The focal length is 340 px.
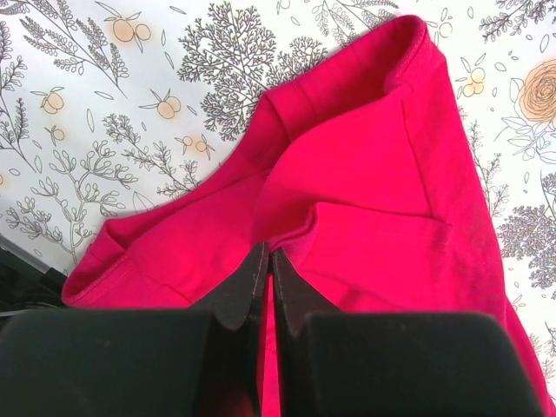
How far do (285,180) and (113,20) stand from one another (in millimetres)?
136

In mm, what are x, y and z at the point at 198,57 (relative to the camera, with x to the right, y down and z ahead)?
(-43, -90, 199)

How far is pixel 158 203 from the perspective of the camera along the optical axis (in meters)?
0.235

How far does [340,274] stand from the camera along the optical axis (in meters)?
0.263

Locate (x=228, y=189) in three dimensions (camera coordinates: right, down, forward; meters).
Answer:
(-0.028, -0.015, 0.230)

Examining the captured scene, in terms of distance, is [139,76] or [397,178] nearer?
[139,76]

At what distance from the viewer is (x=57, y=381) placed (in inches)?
1.15

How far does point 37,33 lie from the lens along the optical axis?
0.617ft

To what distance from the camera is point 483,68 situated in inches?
8.31

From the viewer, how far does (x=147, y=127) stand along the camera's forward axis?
0.213 meters

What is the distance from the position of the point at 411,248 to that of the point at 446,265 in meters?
0.032

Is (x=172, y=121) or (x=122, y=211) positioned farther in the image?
(x=122, y=211)

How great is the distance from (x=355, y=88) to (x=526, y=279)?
22.6 cm

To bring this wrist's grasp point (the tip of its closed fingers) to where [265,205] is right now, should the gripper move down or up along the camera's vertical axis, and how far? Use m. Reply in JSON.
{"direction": "up", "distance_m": 0.022}

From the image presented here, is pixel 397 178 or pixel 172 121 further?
pixel 397 178

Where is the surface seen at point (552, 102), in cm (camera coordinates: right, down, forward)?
(18.6, -7.3, 22.3)

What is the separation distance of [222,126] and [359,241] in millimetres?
128

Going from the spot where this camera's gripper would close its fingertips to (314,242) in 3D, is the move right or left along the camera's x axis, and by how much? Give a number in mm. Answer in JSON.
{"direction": "right", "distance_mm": 34}

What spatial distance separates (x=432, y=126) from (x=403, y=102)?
26 mm

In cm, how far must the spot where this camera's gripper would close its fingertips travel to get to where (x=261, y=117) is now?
9.9

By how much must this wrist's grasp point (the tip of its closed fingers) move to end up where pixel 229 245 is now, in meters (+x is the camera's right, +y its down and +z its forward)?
(-0.028, 0.006, 0.096)

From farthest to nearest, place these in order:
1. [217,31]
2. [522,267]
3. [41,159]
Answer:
[522,267] → [41,159] → [217,31]

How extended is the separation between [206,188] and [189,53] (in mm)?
83

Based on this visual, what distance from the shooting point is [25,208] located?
0.757 ft

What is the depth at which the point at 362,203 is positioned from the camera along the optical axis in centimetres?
24.3

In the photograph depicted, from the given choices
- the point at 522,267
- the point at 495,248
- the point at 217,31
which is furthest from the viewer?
the point at 522,267

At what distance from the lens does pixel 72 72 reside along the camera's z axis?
0.197 m
